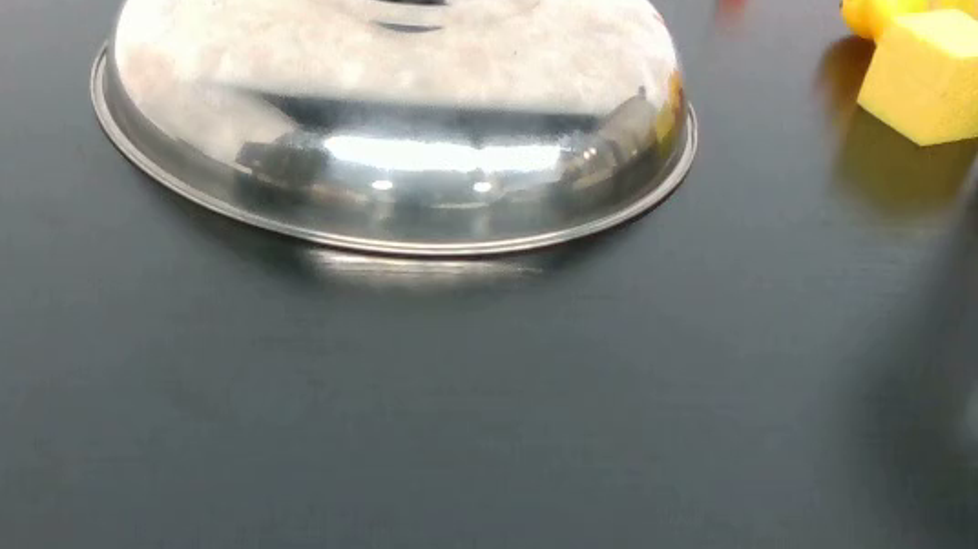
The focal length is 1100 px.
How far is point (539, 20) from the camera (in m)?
0.373
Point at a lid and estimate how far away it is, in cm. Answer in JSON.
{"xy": [427, 90], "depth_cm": 33.7}
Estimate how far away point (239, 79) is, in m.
0.342
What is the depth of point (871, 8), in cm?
45.4
